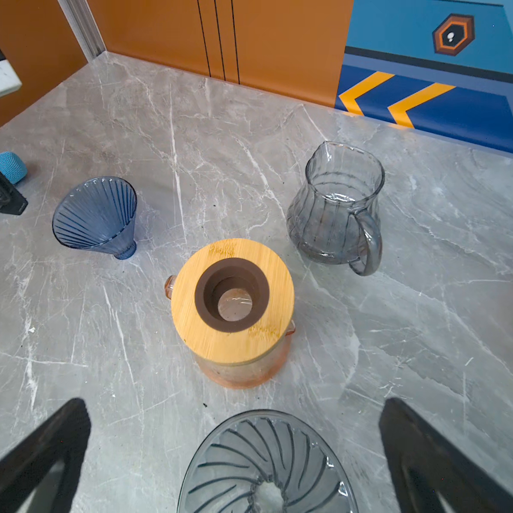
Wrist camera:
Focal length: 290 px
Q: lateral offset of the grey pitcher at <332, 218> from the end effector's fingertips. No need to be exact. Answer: 0.10 m to the right
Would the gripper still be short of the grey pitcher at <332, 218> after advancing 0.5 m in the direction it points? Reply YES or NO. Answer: NO
